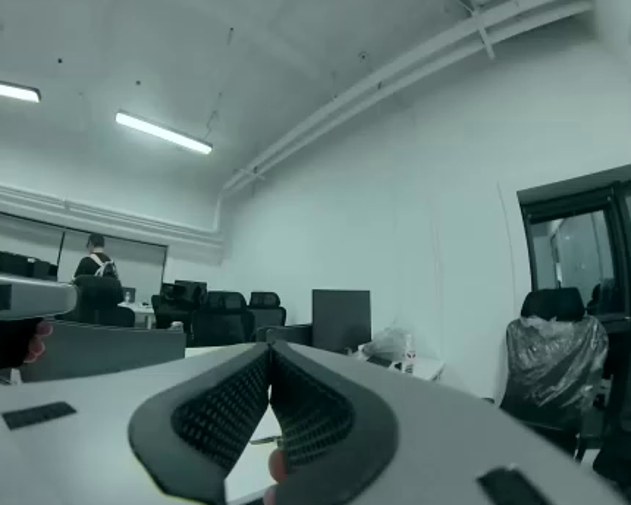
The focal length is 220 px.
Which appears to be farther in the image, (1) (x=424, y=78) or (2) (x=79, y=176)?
(2) (x=79, y=176)

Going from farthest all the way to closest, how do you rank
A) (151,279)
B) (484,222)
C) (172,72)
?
(151,279) > (172,72) > (484,222)

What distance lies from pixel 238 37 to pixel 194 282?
3546 mm

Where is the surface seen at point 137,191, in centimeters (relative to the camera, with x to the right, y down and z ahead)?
(-268.1, -90.2, 261.1)

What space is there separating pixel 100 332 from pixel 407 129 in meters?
2.421

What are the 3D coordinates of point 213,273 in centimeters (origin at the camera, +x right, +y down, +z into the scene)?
(-186.3, 41.6, 378.6)

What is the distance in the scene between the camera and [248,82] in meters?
2.012

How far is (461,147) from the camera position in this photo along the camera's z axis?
1.431 metres

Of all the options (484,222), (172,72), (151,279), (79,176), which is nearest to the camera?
(484,222)

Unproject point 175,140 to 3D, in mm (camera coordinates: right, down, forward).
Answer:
(-1575, -1284, 2015)

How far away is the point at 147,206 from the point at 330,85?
3060 mm

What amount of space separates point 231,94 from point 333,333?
2728 mm

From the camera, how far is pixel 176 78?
174.7 cm

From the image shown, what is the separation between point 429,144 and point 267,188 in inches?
91.93

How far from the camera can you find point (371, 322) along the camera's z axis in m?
1.800

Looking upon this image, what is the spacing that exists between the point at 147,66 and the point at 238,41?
3.583 ft

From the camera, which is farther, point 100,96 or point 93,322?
point 100,96

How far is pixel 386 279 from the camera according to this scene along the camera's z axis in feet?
5.809

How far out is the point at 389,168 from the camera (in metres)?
1.860

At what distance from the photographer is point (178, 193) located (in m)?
3.096

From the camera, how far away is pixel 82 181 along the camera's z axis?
2.000m

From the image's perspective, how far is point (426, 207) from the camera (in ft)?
5.268

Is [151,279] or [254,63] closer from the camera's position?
[254,63]
